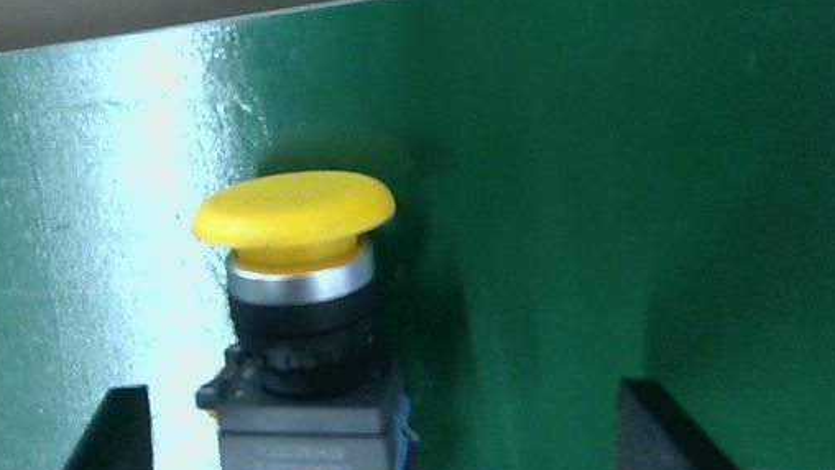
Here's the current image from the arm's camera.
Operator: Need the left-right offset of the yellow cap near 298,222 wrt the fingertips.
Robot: I'd say 1.6 cm left.
